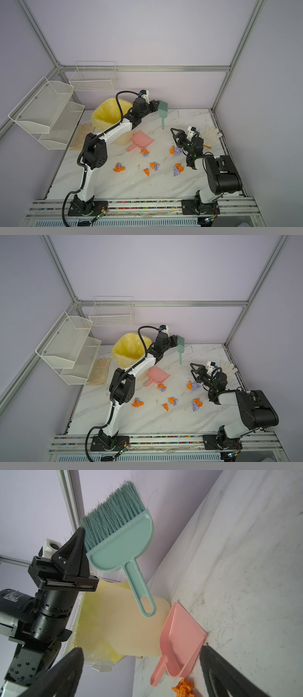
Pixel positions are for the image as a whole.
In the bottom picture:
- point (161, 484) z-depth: 35.7 cm
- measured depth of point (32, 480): 34.9 cm
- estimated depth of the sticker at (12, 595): 20.8 cm
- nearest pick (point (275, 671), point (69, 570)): point (275, 671)
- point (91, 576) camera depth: 24.1 cm
